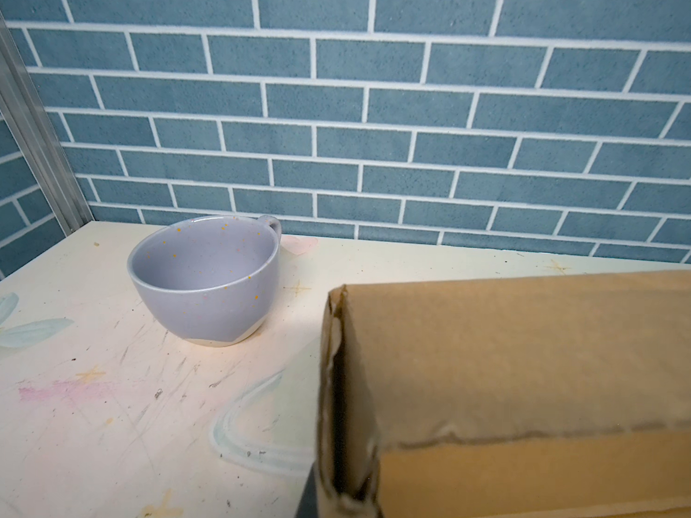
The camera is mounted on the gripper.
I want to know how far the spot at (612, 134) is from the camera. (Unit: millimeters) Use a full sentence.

As far as I can tell, the spot at (612, 134) is 397 millimetres from the camera.

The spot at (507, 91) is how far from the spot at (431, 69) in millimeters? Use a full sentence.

Measured point to point, the spot at (431, 69) and the spot at (507, 91) are 91 millimetres apart.

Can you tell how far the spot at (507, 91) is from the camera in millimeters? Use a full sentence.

In this image, the depth of the spot at (507, 91) is roughly 380 millimetres.

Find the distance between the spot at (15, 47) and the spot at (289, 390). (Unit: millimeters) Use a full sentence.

The spot at (289, 390) lies at a distance from the spot at (15, 47) of about 513 millimetres.

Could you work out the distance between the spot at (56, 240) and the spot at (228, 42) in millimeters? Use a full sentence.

The spot at (228, 42) lies at a distance from the spot at (56, 240) of about 380 millimetres.

